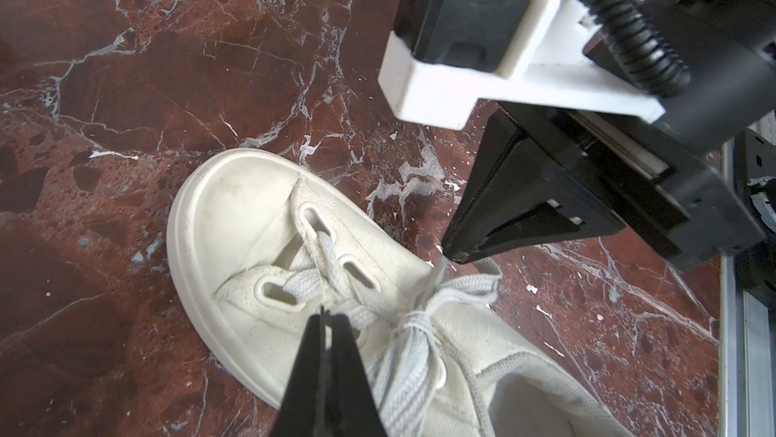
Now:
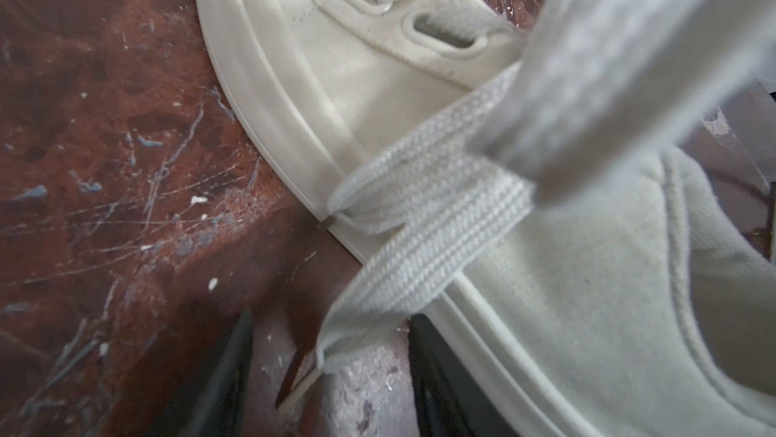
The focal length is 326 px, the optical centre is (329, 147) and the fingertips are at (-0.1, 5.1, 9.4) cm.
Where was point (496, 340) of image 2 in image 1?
out of view
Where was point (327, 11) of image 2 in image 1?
[265, 320]
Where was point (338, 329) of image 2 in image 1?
out of view
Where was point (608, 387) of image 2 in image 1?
out of view
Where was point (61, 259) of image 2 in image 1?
out of view
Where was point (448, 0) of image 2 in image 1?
[340, 297]
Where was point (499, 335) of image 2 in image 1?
out of view
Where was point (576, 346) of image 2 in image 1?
out of view
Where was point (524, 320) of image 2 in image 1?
out of view
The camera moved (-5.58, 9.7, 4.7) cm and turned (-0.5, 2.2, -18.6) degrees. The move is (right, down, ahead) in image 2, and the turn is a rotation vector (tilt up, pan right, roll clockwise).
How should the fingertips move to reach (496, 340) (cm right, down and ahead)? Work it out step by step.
Same point in image 1: out of view, so can't triangulate
Depth ≈ 9.4 cm
Right of the camera ≈ 4.8 cm
Down from the camera ≈ 5.2 cm
Offset = (right, down, depth) - fingertips = (4.8, 5.2, 9.4) - (-0.1, 5.1, 9.4) = (4.9, 0.1, 0.0) cm
Would the fingertips close on that exact spot? maybe
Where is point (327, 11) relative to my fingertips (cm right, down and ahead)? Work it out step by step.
Same point in image 1: (265, 320)
Lens distortion: small, but non-square pixels can throw off triangulation
Depth ≈ 9.8 cm
Right of the camera ≈ -0.1 cm
Down from the camera ≈ -3.8 cm
Offset = (right, down, depth) - fingertips = (-0.1, -3.8, 9.8) - (-0.1, 5.1, 9.4) = (0.0, -8.9, 0.4) cm
Would the fingertips close on that exact spot? no
